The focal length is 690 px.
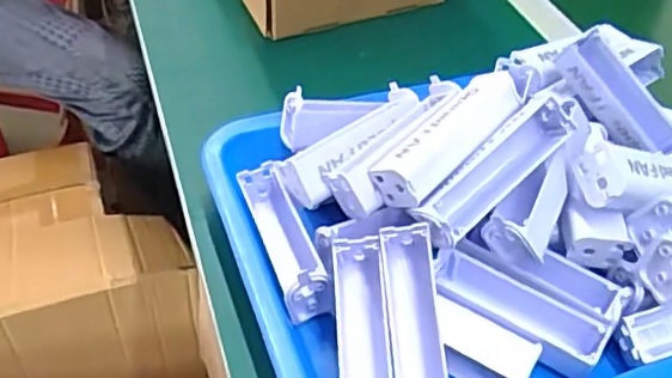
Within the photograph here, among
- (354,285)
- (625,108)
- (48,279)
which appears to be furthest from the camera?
(48,279)

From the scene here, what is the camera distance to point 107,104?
39.84 inches

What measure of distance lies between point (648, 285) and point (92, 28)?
0.884m

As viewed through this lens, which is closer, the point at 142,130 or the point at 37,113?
the point at 142,130

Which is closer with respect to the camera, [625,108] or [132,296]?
[625,108]

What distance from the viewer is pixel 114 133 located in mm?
1067

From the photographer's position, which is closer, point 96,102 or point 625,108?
point 625,108

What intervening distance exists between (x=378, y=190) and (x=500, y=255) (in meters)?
0.081

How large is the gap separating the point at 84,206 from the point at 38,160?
0.123 meters

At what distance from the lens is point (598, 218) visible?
40.5 centimetres

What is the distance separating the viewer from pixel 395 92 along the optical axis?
45.4 centimetres

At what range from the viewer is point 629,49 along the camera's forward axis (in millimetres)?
505

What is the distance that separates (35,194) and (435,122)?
75.1 centimetres

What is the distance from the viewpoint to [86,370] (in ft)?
2.812

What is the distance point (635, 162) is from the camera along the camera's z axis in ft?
1.270

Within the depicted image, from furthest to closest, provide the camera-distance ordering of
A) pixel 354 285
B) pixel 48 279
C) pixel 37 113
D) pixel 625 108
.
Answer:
pixel 37 113 → pixel 48 279 → pixel 625 108 → pixel 354 285

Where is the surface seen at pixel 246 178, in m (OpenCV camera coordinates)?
(-0.056, -0.006, 0.435)

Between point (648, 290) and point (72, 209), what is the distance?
814mm

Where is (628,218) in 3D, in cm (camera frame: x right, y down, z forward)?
(17.0, 1.7, 40.0)

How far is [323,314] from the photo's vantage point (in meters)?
0.389

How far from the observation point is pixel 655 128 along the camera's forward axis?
0.451 m

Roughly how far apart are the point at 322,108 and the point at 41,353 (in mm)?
554

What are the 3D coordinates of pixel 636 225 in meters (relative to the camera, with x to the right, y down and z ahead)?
(0.175, 0.021, 0.401)
